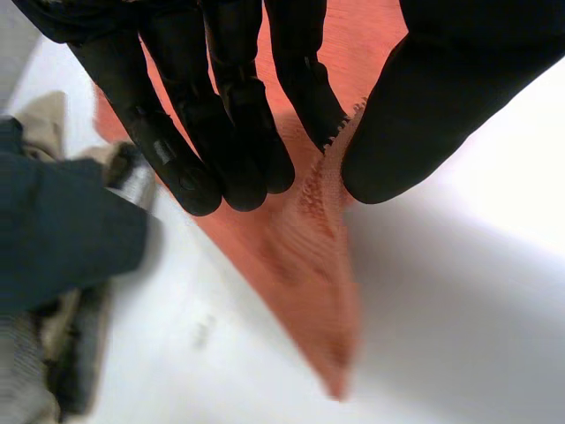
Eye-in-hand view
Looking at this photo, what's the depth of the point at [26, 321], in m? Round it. About 0.23 m
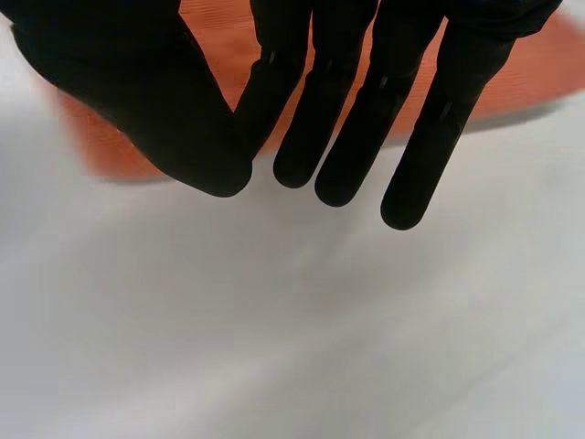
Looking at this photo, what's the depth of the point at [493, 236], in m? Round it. About 0.27 m
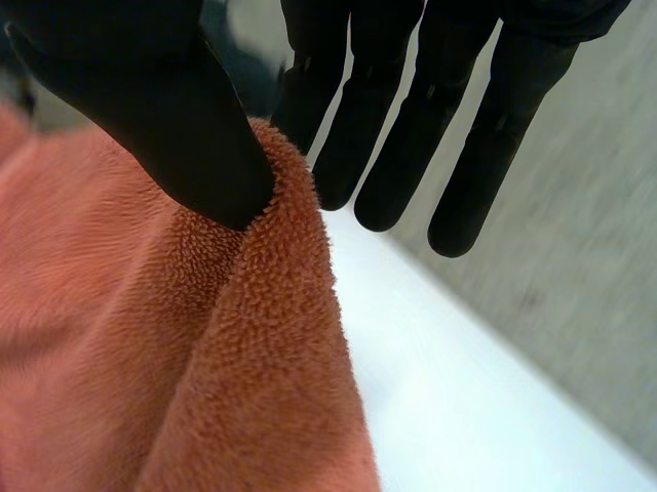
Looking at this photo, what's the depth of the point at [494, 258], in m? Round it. About 0.57 m
